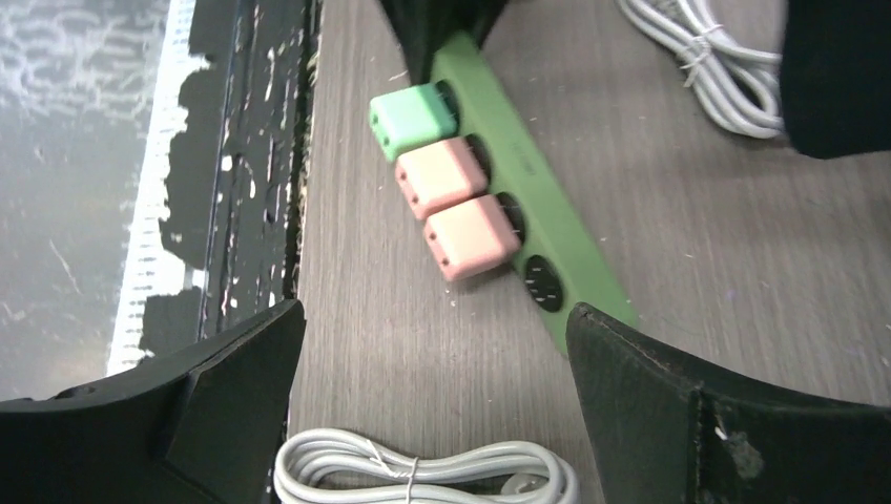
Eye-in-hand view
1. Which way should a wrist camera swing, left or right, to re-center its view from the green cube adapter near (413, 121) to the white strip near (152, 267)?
Left
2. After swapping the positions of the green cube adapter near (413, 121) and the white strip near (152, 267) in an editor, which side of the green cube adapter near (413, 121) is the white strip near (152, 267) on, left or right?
Right
